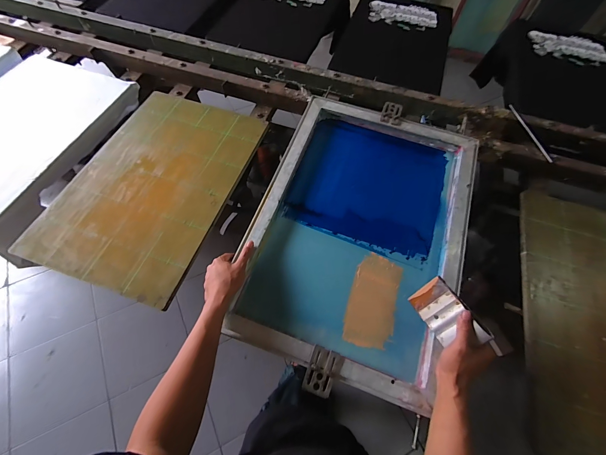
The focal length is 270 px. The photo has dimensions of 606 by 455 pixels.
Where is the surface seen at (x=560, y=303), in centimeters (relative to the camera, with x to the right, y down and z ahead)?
(58.5, 17.2, 60.8)

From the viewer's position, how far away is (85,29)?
3.525ft

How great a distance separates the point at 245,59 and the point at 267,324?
89.2 cm

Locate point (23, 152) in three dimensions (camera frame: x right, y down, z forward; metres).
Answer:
(-0.888, -0.238, 0.850)

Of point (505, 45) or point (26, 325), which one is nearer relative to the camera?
point (505, 45)

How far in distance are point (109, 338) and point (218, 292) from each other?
137.9cm

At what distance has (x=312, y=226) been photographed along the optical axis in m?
0.653

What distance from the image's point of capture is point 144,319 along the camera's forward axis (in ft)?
4.923

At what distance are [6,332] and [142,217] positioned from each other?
162.2 centimetres

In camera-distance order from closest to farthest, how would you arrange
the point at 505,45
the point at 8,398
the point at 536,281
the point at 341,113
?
the point at 536,281, the point at 341,113, the point at 505,45, the point at 8,398

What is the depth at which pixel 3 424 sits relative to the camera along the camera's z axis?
4.350ft

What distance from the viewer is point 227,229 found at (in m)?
1.482

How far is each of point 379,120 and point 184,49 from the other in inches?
30.81

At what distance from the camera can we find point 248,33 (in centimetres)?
114.9

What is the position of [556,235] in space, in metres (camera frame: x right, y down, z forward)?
(0.655, 0.022, 0.693)

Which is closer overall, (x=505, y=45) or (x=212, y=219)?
(x=212, y=219)

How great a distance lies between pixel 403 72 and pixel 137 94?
0.982 metres

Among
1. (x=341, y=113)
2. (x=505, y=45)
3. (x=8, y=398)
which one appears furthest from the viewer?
(x=8, y=398)

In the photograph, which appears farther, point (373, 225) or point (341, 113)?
point (341, 113)

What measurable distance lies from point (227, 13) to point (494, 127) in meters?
1.198

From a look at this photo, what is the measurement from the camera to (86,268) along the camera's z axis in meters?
0.612

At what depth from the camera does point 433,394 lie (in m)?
0.500

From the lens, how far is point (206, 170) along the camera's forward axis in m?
0.742
